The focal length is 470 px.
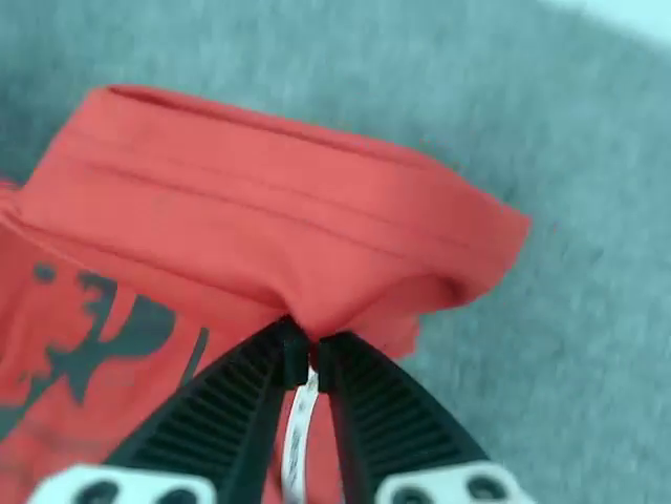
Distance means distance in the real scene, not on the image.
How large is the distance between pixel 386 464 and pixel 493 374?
0.621 feet

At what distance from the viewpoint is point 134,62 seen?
0.238 meters

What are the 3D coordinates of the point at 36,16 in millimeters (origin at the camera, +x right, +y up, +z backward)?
(-152, 116, -231)

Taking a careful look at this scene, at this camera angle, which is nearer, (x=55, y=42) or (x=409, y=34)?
(x=55, y=42)

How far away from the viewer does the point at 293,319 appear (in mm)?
133

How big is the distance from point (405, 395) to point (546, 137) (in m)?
0.231

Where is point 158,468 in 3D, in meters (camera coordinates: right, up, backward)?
(-0.030, -0.035, -0.076)

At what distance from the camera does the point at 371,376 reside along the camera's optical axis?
108 millimetres

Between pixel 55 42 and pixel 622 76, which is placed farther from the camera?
pixel 622 76

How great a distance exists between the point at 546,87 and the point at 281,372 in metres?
0.252

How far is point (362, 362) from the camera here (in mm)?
113

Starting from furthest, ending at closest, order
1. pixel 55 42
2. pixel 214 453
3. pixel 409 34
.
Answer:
pixel 409 34 → pixel 55 42 → pixel 214 453

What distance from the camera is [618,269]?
0.278m

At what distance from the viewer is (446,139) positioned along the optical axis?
0.875 feet

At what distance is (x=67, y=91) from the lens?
0.752ft

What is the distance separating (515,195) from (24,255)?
0.810ft

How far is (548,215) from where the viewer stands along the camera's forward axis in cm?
27.4
